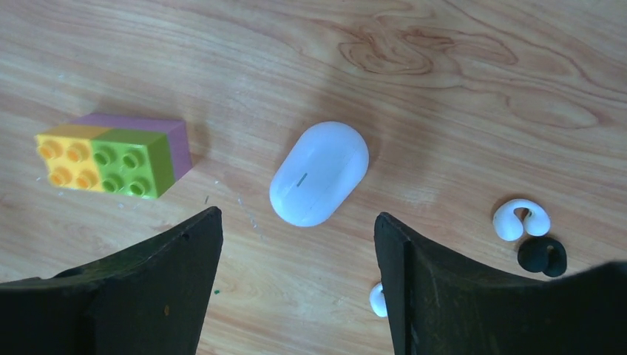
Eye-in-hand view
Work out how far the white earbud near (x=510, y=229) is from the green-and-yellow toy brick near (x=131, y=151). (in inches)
8.0 inches

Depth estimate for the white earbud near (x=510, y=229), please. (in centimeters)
17.3 centimeters

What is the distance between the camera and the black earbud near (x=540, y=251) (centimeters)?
18.0 centimeters

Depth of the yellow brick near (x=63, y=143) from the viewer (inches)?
6.4 inches

